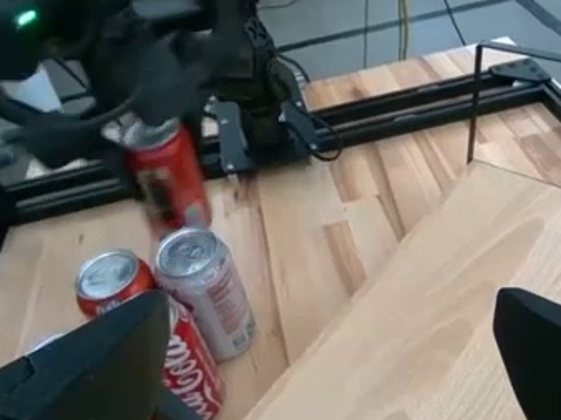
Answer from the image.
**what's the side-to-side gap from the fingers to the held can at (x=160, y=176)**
left by 12.1 cm

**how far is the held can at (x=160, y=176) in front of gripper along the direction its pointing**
about 34.8 cm

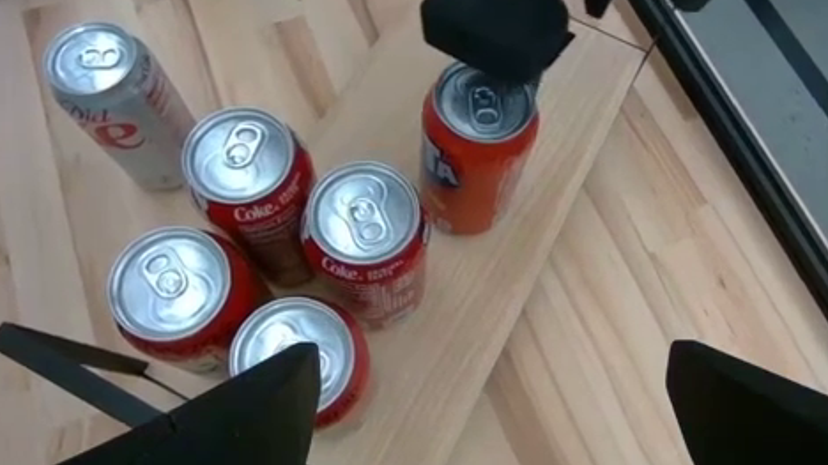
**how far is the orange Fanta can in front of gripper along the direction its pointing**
about 20.6 cm

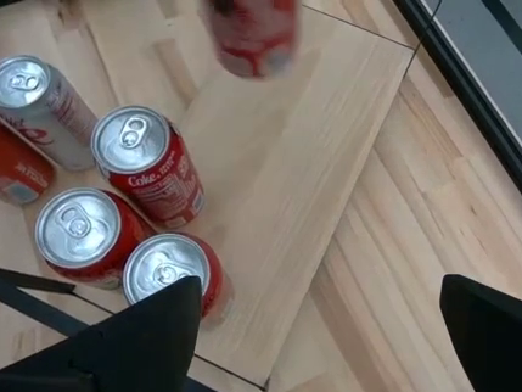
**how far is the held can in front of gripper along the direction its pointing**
about 17.1 cm

